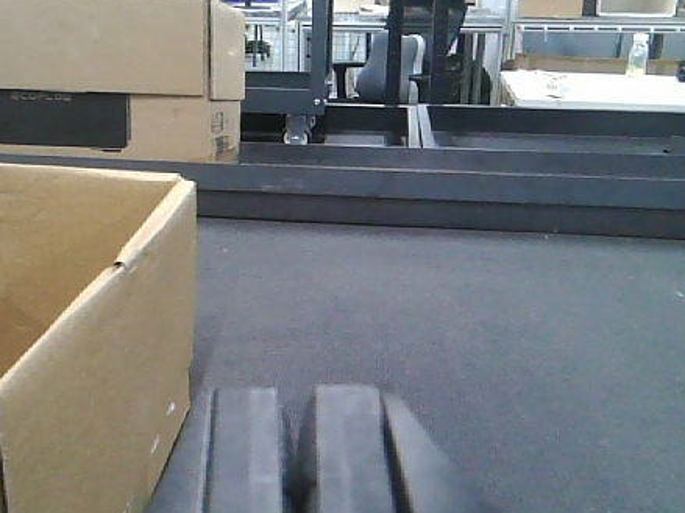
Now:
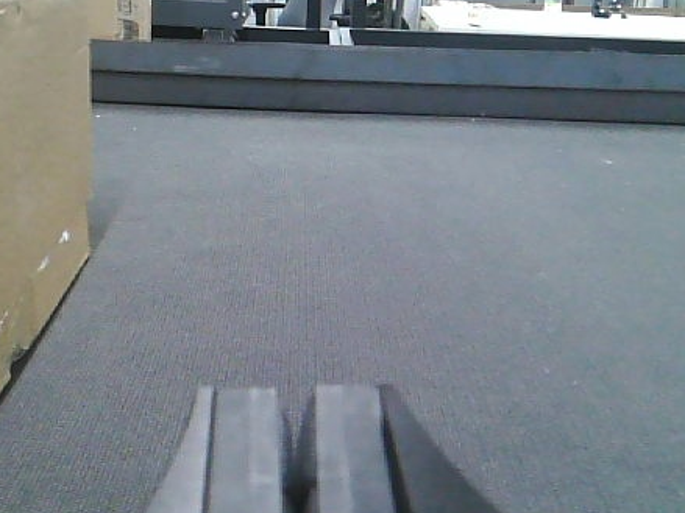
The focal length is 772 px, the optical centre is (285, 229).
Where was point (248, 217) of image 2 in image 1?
[330, 363]
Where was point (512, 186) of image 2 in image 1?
[582, 326]
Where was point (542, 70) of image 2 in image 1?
[615, 191]
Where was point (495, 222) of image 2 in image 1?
[563, 373]
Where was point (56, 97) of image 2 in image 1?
[170, 300]
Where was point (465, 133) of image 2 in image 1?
[538, 257]
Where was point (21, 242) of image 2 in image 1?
[140, 437]
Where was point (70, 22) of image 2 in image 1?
[182, 232]
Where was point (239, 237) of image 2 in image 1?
hidden
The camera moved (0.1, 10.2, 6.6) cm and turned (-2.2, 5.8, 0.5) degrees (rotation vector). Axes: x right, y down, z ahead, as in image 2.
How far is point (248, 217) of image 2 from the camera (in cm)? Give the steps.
Same point in image 1: (330, 363)
Lens distortion: small
Without the rotation = (330, 363) rotated by (2.2, -5.8, -0.5) degrees = (253, 332)
Shift in y = 332 - 217 = 115 px
Pixels from centre = 332 - 229 = 103 px
Depth = (focal length * move down - pixels from centre * move ahead) / shift = (772 * 10.2 - 103 * 6.6) / 115 = (7874.4 - 679.8) / 115 = 7194.6 / 115 = 62.6 cm
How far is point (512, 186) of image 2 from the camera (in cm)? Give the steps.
Same point in image 1: (582, 326)
Lens distortion: small
Without the rotation = (582, 326) rotated by (2.2, -5.8, -0.5) degrees = (495, 291)
Shift in y = 291 - 186 = 105 px
Pixels from centre = 291 - 229 = 62 px
Depth = (focal length * move down - pixels from centre * move ahead) / shift = (772 * 10.2 - 62 * 6.6) / 105 = (7874.4 - 409.2) / 105 = 7465.2 / 105 = 71.1 cm
